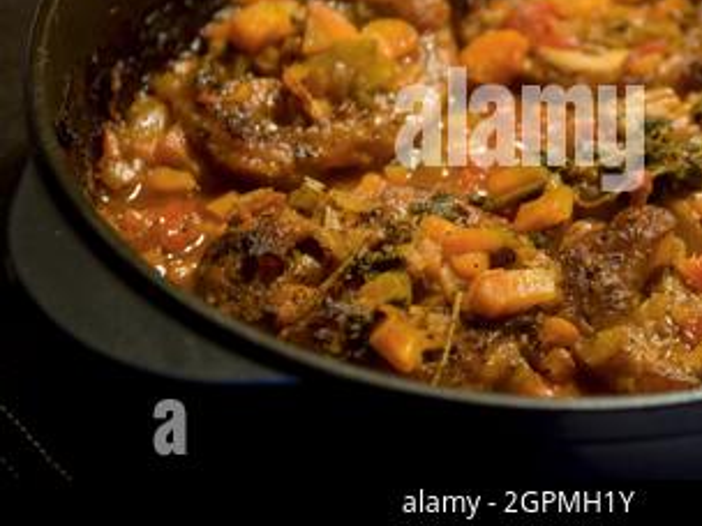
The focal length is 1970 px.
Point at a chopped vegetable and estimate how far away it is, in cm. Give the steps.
Pixel: (511, 291)
Endpoints: (467, 301), (557, 282)
Size in pixels = √((557 − 467)² + (301 − 282)²) = 92 px
Real size ≈ 2.5 cm
Depth = focal length × real size ÷ size in pixels = 1970 × 2.5 ÷ 92 = 53.5 cm
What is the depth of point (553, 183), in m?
0.579
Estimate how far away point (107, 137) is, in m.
0.597
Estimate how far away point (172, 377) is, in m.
0.449
